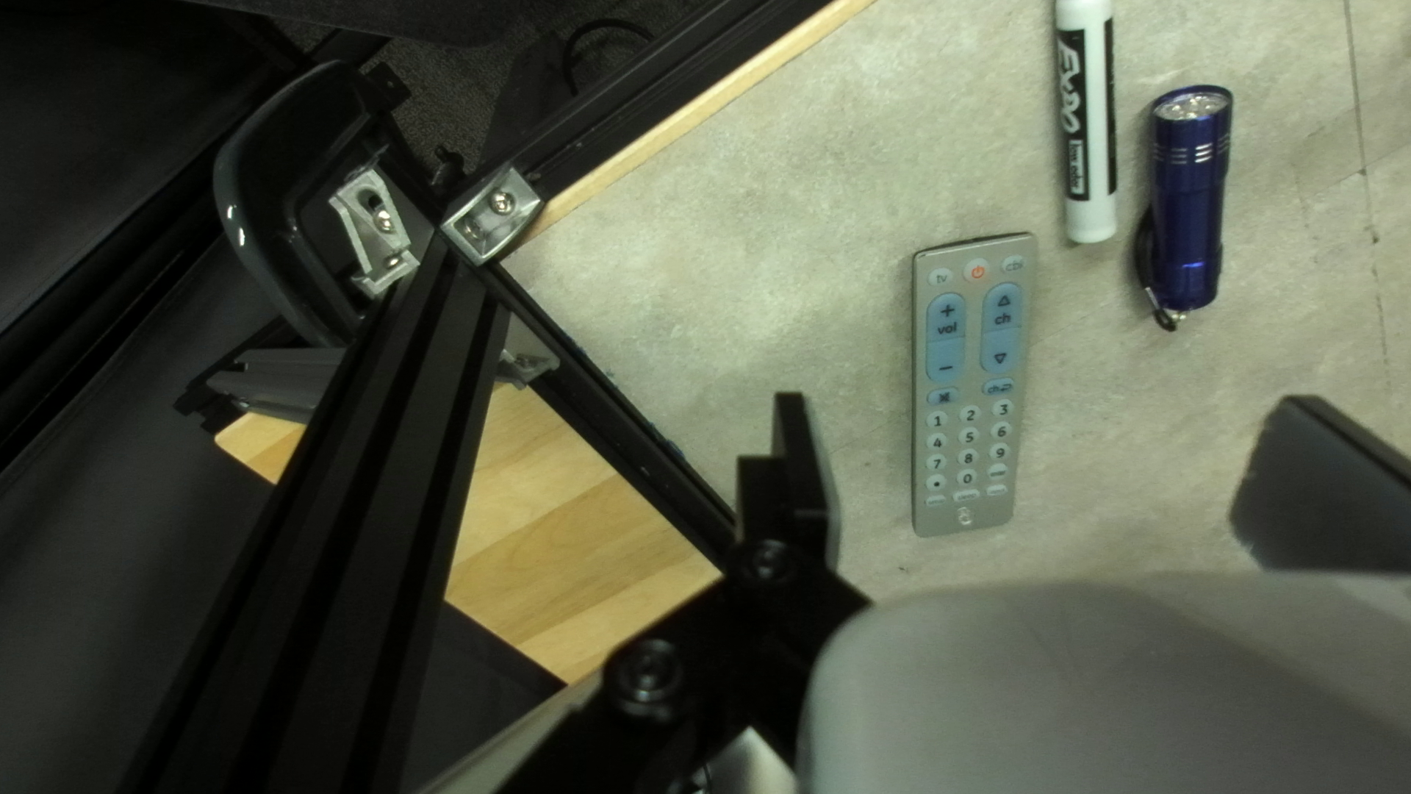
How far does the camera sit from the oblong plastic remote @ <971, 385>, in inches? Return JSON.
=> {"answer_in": 13.2}
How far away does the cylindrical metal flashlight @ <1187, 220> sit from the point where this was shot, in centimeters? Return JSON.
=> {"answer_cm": 30.0}
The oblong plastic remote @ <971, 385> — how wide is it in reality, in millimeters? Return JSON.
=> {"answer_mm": 48}
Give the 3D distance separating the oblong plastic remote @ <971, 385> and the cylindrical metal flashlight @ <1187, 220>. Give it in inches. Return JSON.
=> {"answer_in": 4.0}
